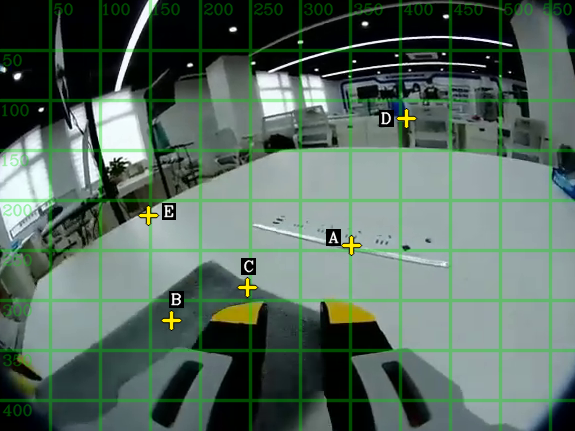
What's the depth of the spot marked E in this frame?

0.538 meters

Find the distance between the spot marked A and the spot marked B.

0.227 meters

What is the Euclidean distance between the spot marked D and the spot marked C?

2.781 meters

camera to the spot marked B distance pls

0.182 meters

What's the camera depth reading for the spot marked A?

0.253 meters

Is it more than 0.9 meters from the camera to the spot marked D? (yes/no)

yes

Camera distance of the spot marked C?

0.221 meters

